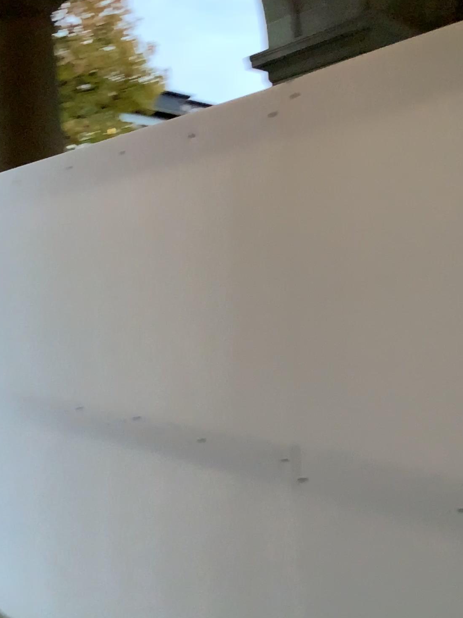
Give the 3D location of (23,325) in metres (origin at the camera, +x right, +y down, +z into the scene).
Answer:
(-0.96, 0.08, 3.06)

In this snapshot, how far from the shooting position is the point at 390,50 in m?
1.60

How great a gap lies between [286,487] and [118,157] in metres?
1.32

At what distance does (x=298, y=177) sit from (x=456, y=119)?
464 millimetres

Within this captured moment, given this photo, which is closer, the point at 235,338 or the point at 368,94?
the point at 368,94

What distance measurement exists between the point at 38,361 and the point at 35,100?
1.28m

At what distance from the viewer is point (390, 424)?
164 cm

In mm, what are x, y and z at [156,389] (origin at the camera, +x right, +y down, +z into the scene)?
(-264, 282, 2342)

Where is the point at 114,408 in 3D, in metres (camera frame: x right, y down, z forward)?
(-0.44, 0.38, 2.54)

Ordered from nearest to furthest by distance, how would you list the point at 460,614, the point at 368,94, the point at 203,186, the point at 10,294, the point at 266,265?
the point at 460,614 < the point at 368,94 < the point at 266,265 < the point at 203,186 < the point at 10,294

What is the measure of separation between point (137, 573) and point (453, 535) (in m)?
1.37

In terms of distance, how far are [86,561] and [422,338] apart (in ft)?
6.12

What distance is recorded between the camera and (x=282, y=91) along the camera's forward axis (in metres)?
1.86

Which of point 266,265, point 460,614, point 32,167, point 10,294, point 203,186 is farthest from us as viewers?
point 10,294

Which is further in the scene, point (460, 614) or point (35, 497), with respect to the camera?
point (35, 497)

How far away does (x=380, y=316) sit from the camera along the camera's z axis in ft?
5.40

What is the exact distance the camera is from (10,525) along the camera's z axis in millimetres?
3336

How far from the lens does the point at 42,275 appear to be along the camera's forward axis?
290 centimetres

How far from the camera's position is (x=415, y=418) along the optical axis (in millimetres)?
1589

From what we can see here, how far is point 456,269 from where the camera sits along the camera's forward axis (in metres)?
1.49

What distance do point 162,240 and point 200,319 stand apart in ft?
1.06

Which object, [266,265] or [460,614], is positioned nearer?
[460,614]

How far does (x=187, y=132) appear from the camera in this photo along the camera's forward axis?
2.15m
